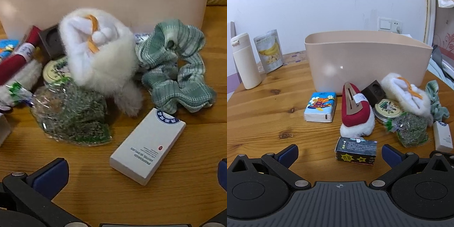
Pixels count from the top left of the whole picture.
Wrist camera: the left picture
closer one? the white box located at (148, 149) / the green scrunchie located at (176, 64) It looks like the white box is nearer.
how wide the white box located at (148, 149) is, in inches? 1.3 inches
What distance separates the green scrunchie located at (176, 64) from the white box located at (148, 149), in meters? My estimate is 0.085 meters.
